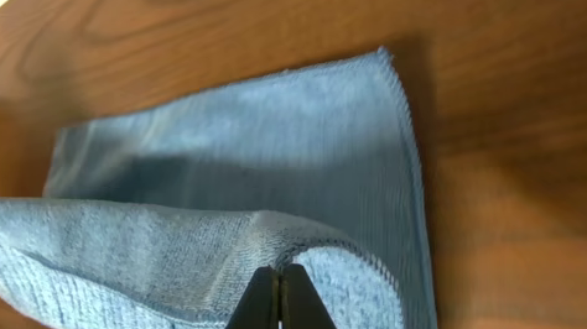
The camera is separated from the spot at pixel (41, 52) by 14.4 inches.
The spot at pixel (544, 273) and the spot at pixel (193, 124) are 7.3 inches apart.
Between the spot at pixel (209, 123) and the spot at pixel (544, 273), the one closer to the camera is the spot at pixel (544, 273).
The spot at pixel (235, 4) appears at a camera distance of 9.3 inches.
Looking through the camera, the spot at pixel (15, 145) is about 14.6 inches away.
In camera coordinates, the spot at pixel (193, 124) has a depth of 9.4 inches.
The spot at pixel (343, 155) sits 7.3 inches from the camera.
